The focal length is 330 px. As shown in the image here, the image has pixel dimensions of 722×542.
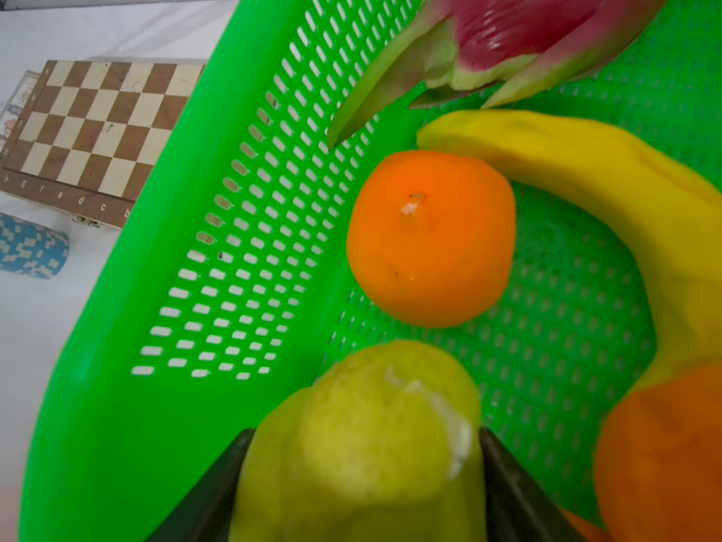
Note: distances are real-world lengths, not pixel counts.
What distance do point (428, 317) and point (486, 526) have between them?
6.6cm

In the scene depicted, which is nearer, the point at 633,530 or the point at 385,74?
the point at 633,530

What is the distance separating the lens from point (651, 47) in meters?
0.164

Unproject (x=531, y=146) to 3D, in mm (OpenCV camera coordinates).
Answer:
(71, -49, 136)

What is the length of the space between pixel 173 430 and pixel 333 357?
79 millimetres

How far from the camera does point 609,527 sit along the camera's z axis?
0.103 meters

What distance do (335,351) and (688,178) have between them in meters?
0.166

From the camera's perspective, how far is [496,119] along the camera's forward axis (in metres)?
0.140

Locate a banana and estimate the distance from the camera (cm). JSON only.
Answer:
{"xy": [641, 195], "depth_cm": 12.4}

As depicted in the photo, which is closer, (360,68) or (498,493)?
(498,493)

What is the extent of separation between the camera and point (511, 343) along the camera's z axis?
15.6 centimetres

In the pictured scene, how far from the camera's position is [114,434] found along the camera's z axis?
0.118 m

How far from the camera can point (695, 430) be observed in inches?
3.59

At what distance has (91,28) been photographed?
344 millimetres

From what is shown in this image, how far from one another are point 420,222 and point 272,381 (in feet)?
0.357

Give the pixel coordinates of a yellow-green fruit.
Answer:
(351,490)

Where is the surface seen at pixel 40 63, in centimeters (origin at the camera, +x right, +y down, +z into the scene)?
(-36.0, -21.8, 36.2)

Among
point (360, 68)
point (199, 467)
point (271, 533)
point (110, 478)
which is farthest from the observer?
point (360, 68)

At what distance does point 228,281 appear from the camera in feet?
0.458
